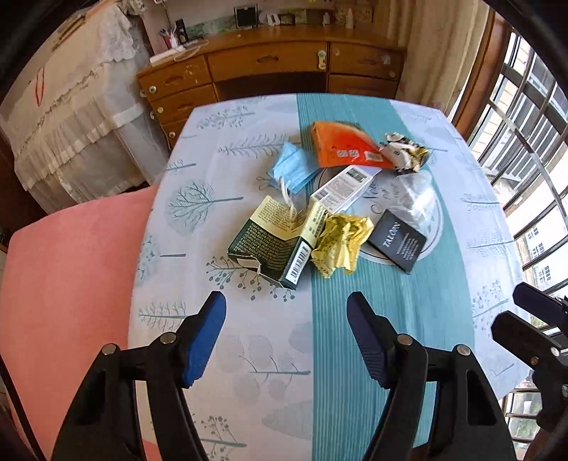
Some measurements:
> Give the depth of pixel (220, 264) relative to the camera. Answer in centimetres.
26 centimetres.
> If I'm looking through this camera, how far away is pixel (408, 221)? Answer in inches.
10 inches.
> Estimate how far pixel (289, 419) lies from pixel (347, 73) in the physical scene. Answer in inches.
42 inches.
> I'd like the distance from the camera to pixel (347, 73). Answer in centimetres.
69 centimetres.
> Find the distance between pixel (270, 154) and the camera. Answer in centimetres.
33 centimetres.
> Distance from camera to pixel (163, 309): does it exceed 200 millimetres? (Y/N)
Y.
